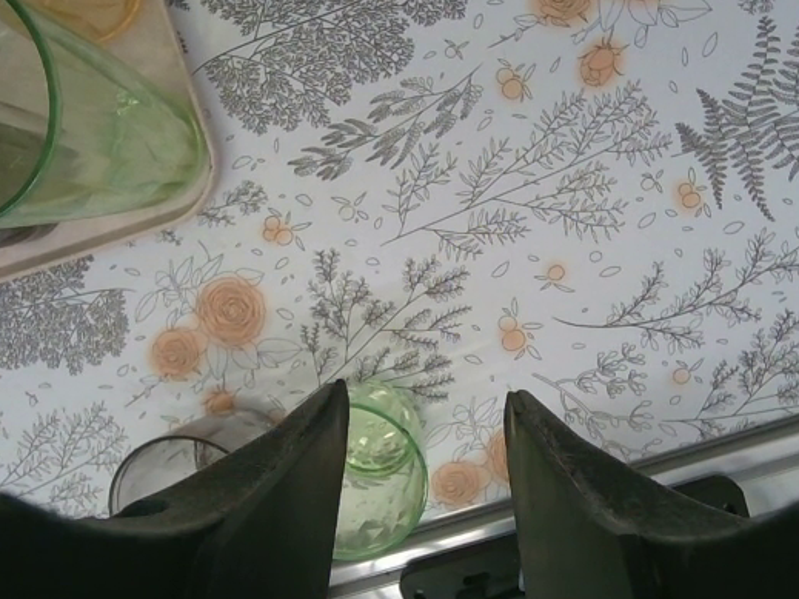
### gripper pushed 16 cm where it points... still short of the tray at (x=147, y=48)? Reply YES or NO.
YES

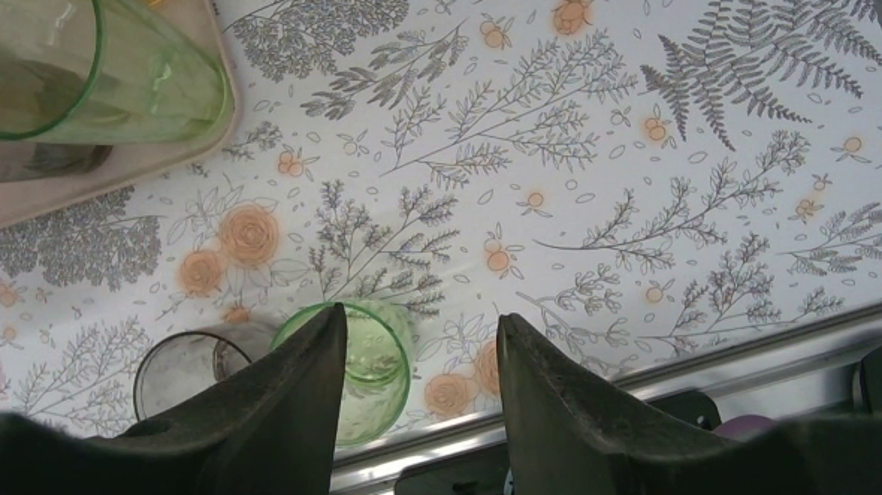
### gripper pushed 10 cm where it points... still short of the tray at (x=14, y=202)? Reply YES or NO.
YES

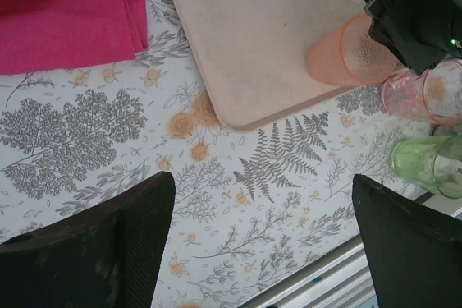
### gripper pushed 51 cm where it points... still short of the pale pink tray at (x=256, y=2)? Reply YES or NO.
NO

